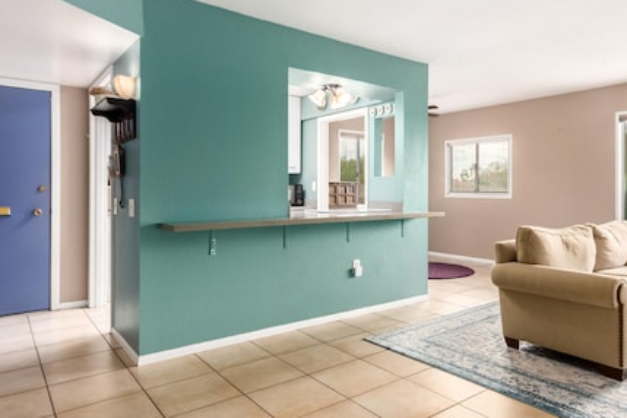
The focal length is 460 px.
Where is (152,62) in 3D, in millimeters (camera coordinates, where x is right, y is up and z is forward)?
(-1082, 1005, 3207)

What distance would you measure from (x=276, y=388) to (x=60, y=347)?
6.20ft

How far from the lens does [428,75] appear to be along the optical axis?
17.0 feet

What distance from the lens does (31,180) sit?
4.61 metres

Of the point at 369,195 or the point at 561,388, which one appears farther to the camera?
the point at 369,195

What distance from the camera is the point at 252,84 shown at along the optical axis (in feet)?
11.8

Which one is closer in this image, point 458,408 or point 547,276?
point 458,408

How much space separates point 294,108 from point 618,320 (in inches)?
174

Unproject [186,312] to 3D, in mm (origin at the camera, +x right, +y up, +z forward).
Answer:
(-894, -734, 3412)

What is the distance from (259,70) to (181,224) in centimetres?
135

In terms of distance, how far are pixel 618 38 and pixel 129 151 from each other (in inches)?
166

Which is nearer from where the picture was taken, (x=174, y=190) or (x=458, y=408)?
(x=458, y=408)

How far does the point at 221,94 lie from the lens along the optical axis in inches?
137

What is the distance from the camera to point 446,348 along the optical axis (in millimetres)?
3362

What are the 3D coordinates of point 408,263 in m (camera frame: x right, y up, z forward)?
(1.01, -0.57, 4.72)

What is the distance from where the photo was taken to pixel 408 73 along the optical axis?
4641mm

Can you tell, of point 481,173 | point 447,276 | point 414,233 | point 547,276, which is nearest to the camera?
point 547,276

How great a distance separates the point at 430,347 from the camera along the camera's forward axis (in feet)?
11.2

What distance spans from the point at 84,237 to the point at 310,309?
2.50 m

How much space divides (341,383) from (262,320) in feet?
3.53

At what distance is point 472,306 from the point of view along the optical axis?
4586 millimetres

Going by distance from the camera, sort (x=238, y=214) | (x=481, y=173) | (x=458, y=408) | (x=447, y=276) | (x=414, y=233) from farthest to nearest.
(x=481, y=173) > (x=447, y=276) > (x=414, y=233) > (x=238, y=214) > (x=458, y=408)

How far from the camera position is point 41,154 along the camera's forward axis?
183 inches
